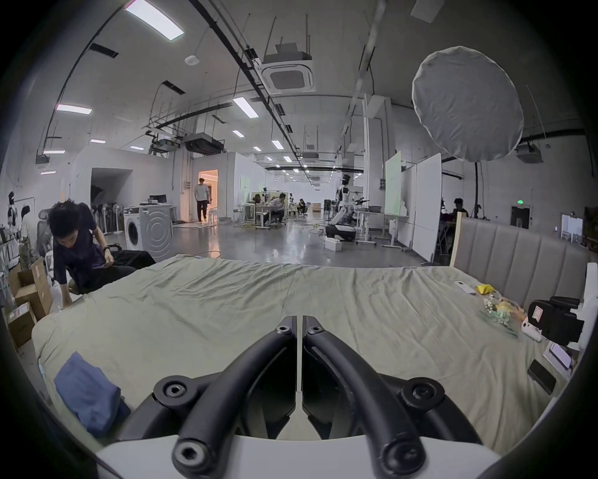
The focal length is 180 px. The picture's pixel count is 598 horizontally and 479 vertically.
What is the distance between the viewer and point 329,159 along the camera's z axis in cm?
744.4

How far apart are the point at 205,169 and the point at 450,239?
879.5cm

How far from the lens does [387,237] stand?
4466 mm

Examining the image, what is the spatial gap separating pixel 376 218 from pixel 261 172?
5.163m

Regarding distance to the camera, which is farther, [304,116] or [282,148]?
[282,148]

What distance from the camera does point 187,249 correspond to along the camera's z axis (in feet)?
10.223

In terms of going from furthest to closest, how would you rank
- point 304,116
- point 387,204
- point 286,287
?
point 304,116 > point 387,204 > point 286,287

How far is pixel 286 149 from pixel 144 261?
785.6 centimetres

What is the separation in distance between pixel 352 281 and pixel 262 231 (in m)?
4.460

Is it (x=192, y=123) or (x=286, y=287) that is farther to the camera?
(x=192, y=123)

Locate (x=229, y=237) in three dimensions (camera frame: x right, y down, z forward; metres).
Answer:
(-1.762, -0.064, 4.236)

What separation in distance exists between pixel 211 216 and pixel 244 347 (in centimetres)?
649.4

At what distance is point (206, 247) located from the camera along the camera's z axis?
3348 millimetres

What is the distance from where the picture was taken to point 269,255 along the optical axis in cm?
303.0

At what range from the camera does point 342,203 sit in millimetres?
3950

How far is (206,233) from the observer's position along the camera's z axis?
4720mm

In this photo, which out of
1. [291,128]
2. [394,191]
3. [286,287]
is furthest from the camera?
[291,128]

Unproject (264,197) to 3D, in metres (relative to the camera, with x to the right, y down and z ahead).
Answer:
(-1.312, -1.625, 6.494)

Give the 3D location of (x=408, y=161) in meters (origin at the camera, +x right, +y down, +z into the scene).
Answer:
(4.054, -2.933, 5.381)

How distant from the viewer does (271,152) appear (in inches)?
291.55

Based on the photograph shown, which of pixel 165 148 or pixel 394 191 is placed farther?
pixel 165 148

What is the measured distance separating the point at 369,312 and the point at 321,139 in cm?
824.5

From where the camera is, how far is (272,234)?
478.2 cm
